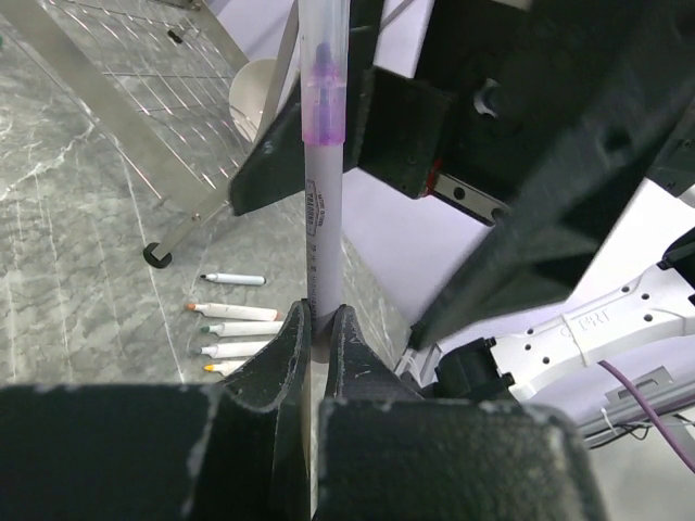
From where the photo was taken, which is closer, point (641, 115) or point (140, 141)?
point (641, 115)

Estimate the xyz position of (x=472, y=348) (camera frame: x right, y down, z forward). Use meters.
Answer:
(0.142, 0.096, 0.473)

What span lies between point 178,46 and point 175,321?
0.496m

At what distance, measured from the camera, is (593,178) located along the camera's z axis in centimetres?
11.8

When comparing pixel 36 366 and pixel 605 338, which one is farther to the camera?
pixel 605 338

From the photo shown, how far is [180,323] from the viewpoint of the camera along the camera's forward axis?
13.64 inches

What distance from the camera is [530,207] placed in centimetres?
12.1

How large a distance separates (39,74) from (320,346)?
43.0cm

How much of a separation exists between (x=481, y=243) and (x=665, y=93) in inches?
2.42

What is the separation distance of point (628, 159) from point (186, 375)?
30.8 centimetres

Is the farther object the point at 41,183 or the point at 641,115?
the point at 41,183

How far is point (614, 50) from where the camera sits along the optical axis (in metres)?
0.132

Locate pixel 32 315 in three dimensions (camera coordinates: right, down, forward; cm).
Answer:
(-19.2, 3.2, 25.7)

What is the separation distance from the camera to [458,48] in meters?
0.172

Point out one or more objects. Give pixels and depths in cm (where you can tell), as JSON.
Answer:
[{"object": "purple band", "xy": [323, 109]}, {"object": "pen", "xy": [319, 233], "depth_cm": 12.5}]

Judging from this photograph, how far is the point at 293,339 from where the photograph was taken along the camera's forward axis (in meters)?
0.107

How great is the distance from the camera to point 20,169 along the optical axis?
0.308m

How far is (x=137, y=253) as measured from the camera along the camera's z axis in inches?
13.84
